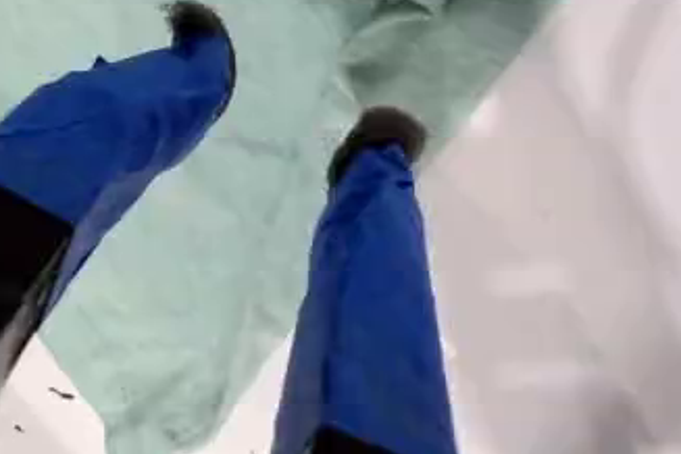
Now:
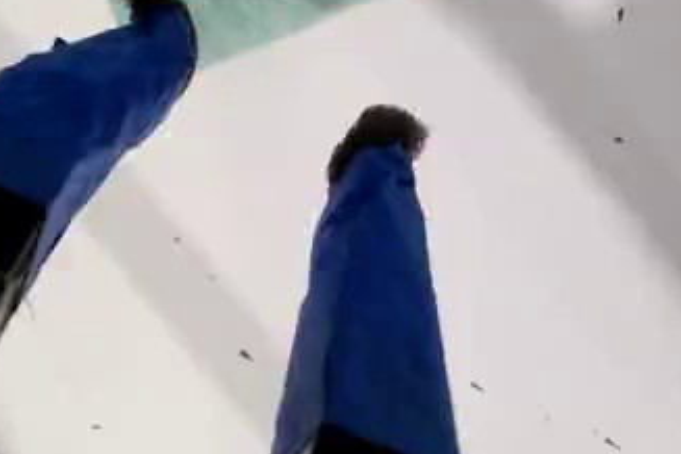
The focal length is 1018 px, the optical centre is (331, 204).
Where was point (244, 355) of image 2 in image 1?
[16, 427]
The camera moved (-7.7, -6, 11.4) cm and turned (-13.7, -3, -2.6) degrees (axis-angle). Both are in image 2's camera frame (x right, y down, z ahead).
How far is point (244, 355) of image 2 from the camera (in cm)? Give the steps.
In image 1: (16, 427)
Lens distortion: small
Corrected for the turn = (16, 427) rotated by (13.7, 3, 2.6) degrees = (76, 166)
Shift in y = 166 - 355 = -189 px
Pixels from centre = 166 - 204 = -38 px
Depth = (focal length × move down - pixels from centre × move ahead) / shift = (1018 × (-6) - (-38) × 11.4) / (-189) = (-6108 - (-433.2)) / (-189) = -5674.8 / (-189) = 30.0 cm
